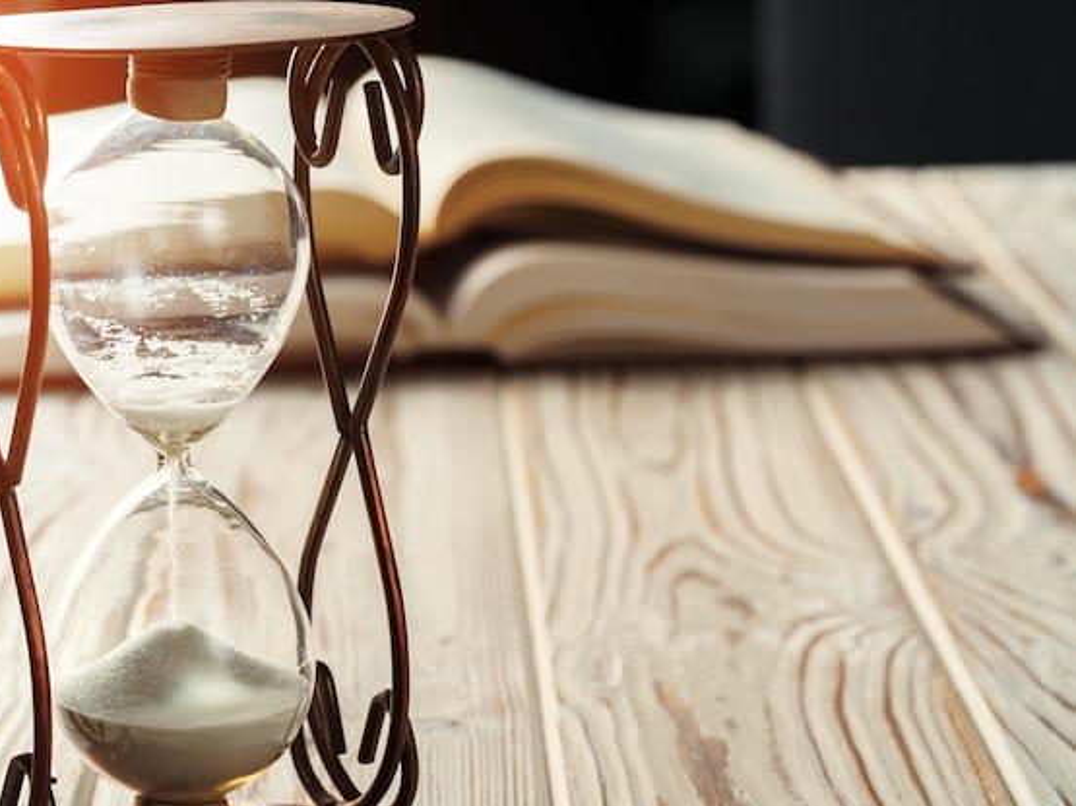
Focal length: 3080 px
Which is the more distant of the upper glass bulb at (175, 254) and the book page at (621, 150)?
The book page, it's more distant.
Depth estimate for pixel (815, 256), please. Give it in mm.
1006mm from the camera.
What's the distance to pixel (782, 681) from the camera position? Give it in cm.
67cm or so.
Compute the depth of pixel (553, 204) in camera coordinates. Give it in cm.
Roughly 97cm from the viewpoint.
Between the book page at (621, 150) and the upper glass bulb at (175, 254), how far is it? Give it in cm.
It's about 55cm.
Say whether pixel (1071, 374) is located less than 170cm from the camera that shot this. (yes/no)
Yes.
